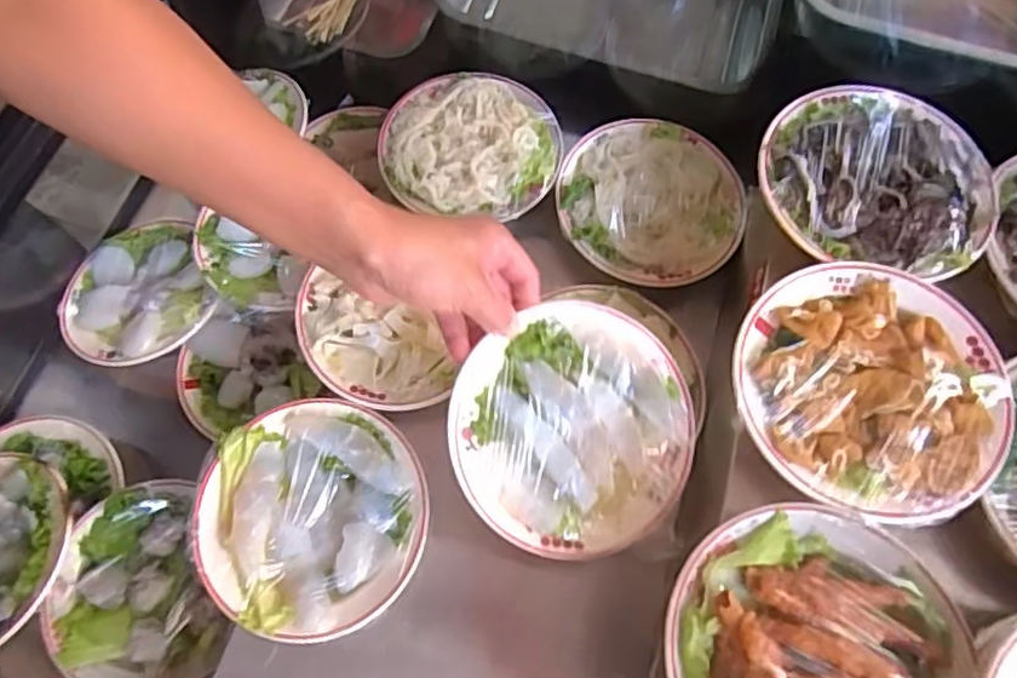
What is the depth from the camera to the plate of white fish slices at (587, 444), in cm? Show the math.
Edge pixels: (570, 298), (570, 560)
Actual span across the view ≈ 16.6 cm
Span in pixels = 560 - 298 = 262 px
Focal length ≈ 720 px
Depth = focal length × actual span / span in pixels = 720 × 16.6 / 262 = 45.6 cm
